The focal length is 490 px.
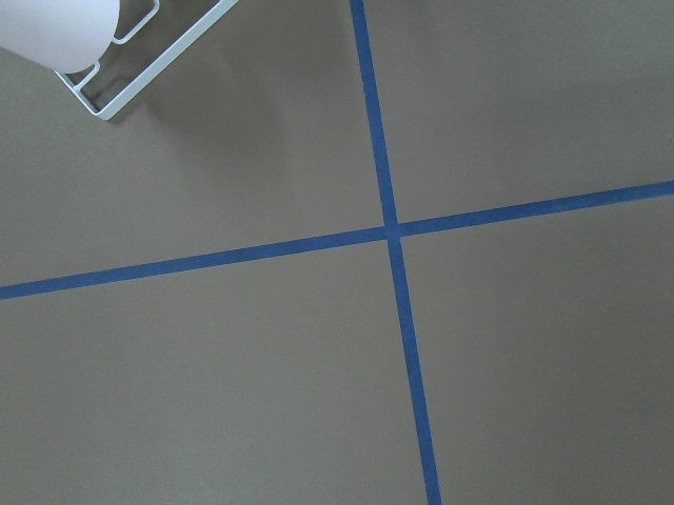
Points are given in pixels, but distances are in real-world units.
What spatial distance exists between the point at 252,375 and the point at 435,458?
14.8cm

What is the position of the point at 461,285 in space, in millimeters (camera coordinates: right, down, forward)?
(90, 22, 355)

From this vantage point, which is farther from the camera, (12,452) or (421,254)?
(12,452)

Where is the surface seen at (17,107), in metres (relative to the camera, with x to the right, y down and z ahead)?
(-0.252, -0.116, 0.383)

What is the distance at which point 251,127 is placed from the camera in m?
0.367

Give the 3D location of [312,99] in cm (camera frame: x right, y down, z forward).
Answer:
(-1.9, -11.6, 36.3)

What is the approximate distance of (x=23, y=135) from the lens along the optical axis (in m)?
0.383

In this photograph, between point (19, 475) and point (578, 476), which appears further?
point (19, 475)

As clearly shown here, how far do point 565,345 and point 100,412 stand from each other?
13.82 inches

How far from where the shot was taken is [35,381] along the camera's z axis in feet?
1.254

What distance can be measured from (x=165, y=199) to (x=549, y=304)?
0.961 feet

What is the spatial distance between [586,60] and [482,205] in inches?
4.95

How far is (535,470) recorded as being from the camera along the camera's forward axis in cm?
35.1

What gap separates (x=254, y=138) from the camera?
0.367m

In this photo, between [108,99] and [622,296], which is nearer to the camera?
[622,296]

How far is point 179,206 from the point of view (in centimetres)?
37.2

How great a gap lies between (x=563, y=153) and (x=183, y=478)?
370 millimetres

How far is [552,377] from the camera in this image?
350mm

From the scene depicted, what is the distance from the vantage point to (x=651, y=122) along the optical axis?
0.343 m

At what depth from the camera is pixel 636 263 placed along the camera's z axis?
0.344 m

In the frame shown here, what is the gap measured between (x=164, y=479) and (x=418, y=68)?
1.188 ft
